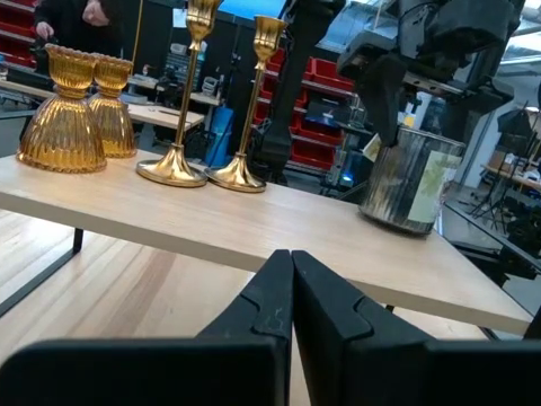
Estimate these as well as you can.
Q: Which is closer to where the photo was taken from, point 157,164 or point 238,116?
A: point 157,164
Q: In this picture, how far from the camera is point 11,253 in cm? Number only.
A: 41.2
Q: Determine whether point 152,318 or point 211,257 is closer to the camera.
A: point 211,257
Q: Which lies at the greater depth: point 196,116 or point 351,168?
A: point 351,168
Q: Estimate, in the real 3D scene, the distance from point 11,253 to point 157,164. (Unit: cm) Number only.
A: 22.9
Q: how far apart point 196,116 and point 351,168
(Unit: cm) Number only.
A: 251.3
